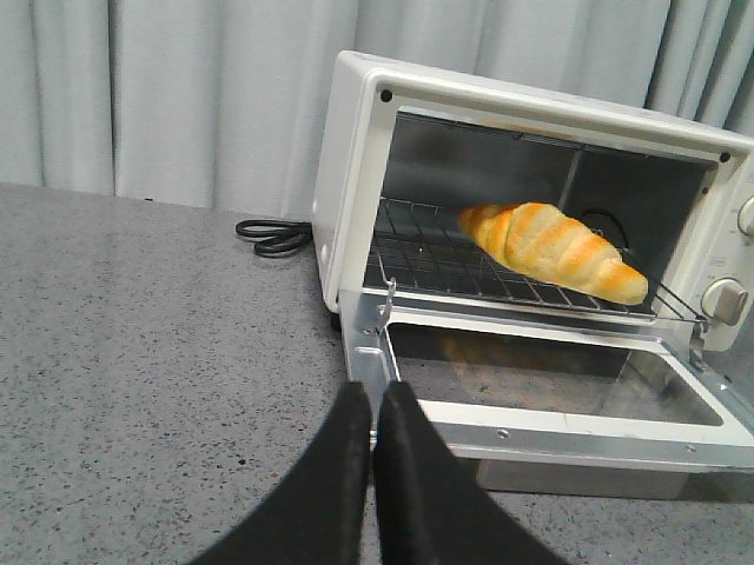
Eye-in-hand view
**need to line the fingers up with the bread, which way, left or right?**
right

**Left or right of the gripper: the oven?**
right

**How far ahead of the fingertips is the oven, measured along the gripper's pointing direction? Answer in centimetres. Roughly is fine. Just the number.**
28

